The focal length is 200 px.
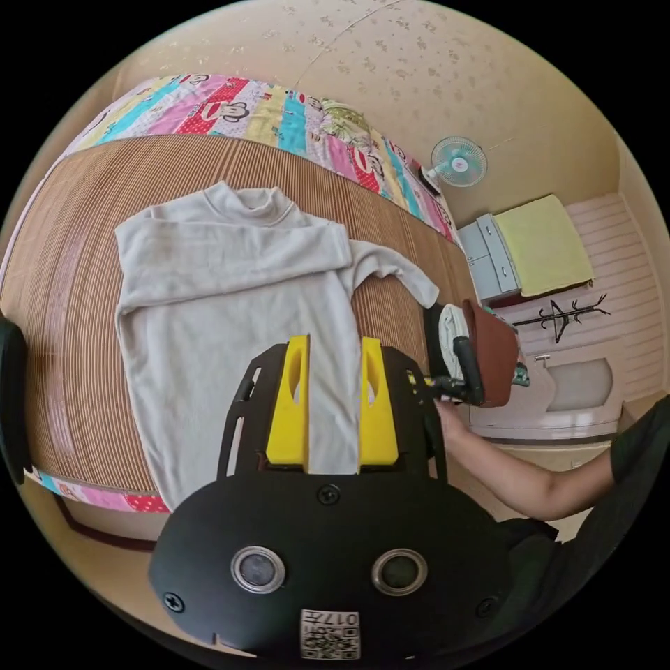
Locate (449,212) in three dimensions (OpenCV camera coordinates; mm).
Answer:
(806, -946, 1115)

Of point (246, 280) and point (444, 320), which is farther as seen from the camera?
point (444, 320)

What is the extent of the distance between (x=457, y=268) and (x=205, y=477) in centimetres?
128.3

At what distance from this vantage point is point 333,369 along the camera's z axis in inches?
16.02

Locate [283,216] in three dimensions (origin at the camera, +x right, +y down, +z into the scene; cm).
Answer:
(-12.1, -27.5, 37.1)

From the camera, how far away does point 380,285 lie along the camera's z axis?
0.54m

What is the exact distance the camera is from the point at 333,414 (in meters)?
0.39

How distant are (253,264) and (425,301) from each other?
54.4 centimetres

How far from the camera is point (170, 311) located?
0.772 ft

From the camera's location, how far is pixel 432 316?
642mm

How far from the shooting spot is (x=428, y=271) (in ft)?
2.37

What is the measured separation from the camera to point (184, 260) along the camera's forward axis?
24.8cm

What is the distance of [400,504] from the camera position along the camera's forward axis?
43 mm

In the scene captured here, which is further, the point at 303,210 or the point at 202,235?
the point at 303,210

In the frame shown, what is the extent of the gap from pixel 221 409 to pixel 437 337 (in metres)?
0.66

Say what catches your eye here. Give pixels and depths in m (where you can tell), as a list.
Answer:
- fan (458,159)
- cabinet (495,259): 1.564 m
- bamboo mat (70,278)
- white long sleeve (223,299): 0.291 m

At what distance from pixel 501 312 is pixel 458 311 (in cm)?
202.0

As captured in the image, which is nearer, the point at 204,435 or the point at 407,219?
the point at 204,435
